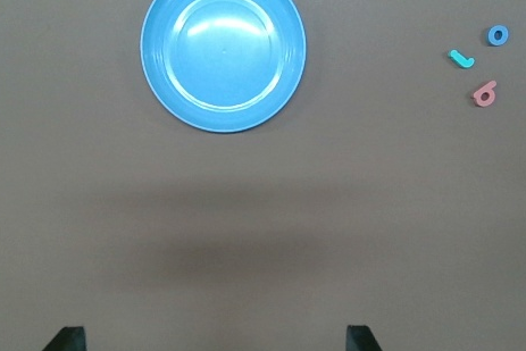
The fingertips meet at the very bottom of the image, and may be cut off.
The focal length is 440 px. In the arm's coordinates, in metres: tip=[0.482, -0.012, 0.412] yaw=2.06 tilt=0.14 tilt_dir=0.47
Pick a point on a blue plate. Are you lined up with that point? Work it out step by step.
Blue plate: pixel (223, 47)
Going straight down, the gripper lands at: (238, 141)
Error right in the picture ≈ -0.016 m
Error up in the picture ≈ 0.119 m
Picture right, in the arm's axes = (cos(yaw), sin(yaw)) = (cos(2.06), sin(2.06)) = (-0.470, 0.883)
Picture up, in the arm's axes = (-sin(yaw), cos(yaw)) = (-0.883, -0.470)
Move = error right × picture right + error up × picture up = -0.016 × (-0.470, 0.883) + 0.119 × (-0.883, -0.470) = (-0.098, -0.070) m
Goal = tip + move = (0.482, -0.012) + (-0.098, -0.070) = (0.384, -0.082) m
Length of the move = √((-0.098)² + (-0.070)²) = 0.120 m
Lined up (within 0.02 m)? 0.120 ≥ 0.02, so no
